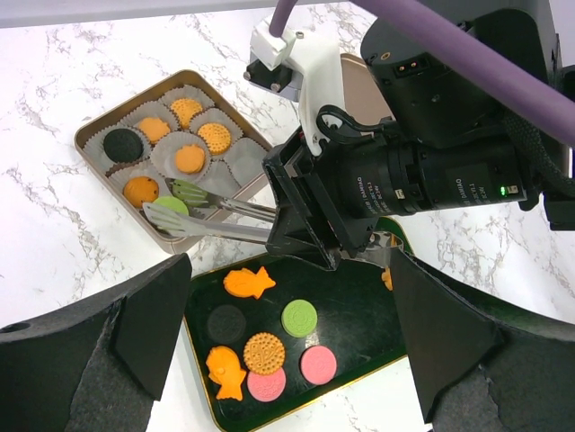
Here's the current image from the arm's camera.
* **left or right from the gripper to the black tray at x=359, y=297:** right
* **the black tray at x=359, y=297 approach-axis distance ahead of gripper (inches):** 5.4
